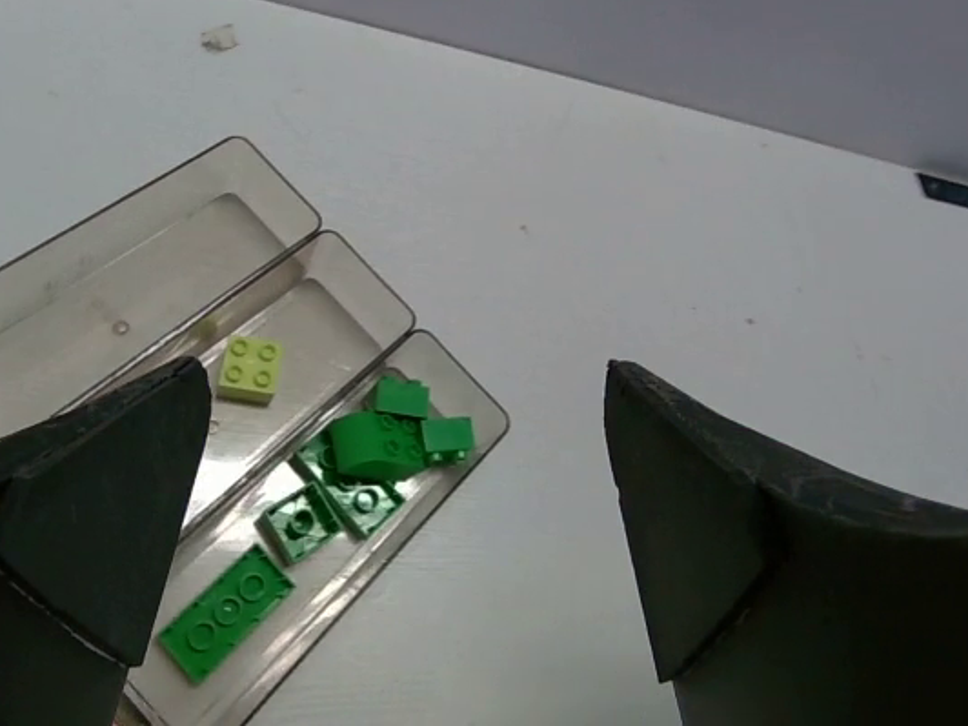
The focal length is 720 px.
Query: Is the dark green lego @ (x=221, y=617) leftward or rightward of the gripper?
Result: left
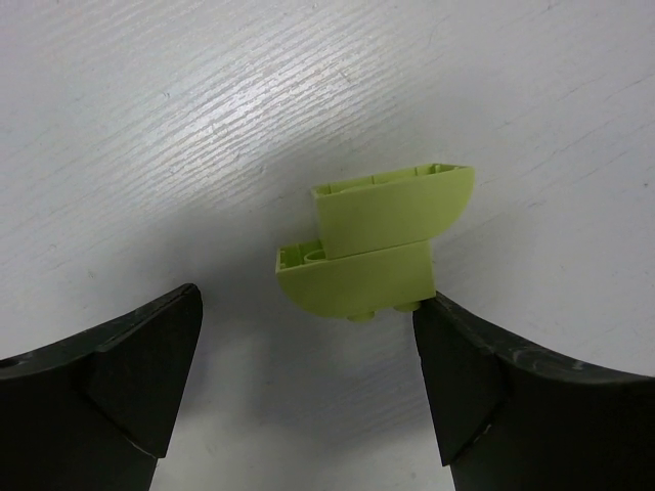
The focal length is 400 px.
Query: Is the curved lime lego @ (x=369, y=263) leftward or rightward of the gripper?
Result: right
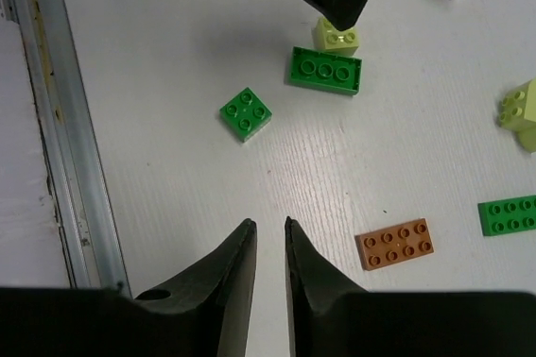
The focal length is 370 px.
Query: Is the orange brick @ (x=387, y=246) leftward or rightward of the gripper?
Result: right
